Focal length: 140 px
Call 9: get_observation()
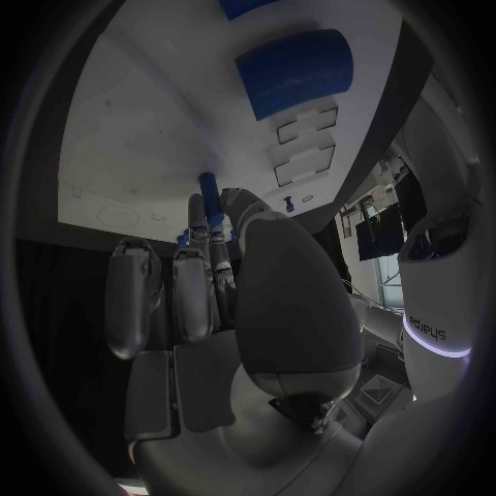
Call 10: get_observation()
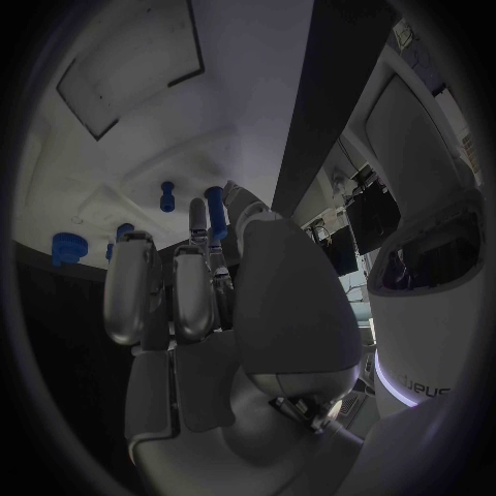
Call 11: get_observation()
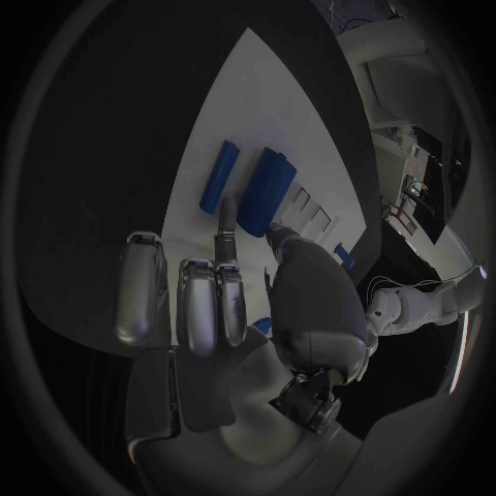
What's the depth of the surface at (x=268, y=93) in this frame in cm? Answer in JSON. {"answer_cm": 9.1}
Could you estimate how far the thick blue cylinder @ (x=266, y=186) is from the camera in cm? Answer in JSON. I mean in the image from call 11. {"answer_cm": 11.2}
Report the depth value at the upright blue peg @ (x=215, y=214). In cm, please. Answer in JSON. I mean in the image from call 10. {"answer_cm": 13.4}
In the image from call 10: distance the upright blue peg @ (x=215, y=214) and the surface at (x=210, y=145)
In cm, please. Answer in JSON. {"answer_cm": 5.4}
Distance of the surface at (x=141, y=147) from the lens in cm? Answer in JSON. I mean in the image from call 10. {"answer_cm": 7.7}
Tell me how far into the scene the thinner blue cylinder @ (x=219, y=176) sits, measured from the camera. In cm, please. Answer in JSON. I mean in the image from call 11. {"answer_cm": 10.5}
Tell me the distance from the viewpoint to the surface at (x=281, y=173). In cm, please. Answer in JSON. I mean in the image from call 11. {"answer_cm": 10.7}
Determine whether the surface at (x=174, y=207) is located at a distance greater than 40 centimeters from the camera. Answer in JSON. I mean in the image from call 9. {"answer": false}
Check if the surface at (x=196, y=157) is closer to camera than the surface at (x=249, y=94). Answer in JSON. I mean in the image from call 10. {"answer": false}
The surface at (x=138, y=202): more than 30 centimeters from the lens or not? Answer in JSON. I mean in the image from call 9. {"answer": false}
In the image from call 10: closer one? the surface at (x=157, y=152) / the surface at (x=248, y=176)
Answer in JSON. {"answer": "surface at (x=157, y=152)"}
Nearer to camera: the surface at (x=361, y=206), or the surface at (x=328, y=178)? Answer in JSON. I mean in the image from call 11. {"answer": "surface at (x=328, y=178)"}
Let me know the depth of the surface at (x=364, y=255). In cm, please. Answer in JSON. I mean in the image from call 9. {"answer_cm": 110.8}
